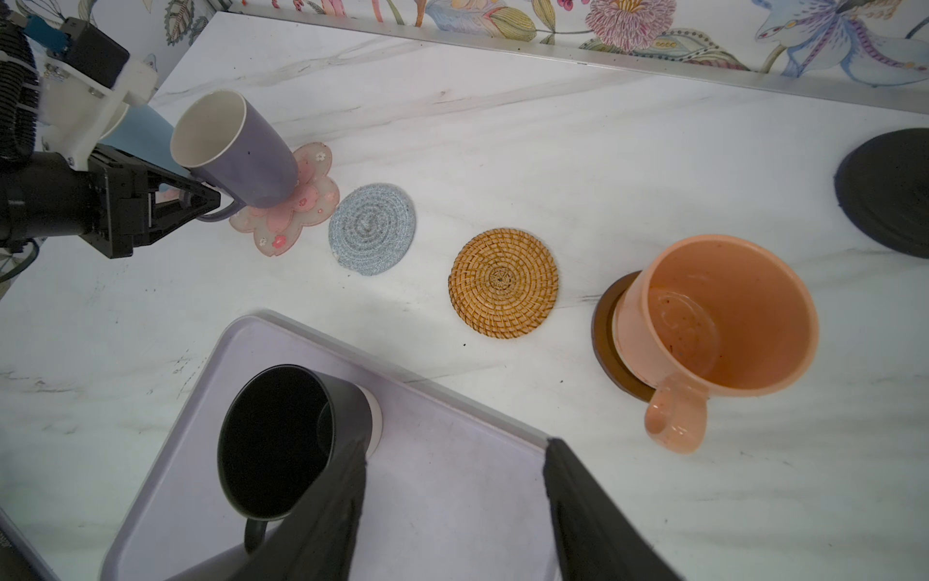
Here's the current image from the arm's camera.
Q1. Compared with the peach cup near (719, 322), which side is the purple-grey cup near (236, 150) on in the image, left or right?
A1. left

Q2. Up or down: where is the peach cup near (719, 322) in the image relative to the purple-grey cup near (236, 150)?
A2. down

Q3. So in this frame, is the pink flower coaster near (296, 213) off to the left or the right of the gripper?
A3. left

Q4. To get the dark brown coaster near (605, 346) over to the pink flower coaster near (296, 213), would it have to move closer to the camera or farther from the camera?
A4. farther

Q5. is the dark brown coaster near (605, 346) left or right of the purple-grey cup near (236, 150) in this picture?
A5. right

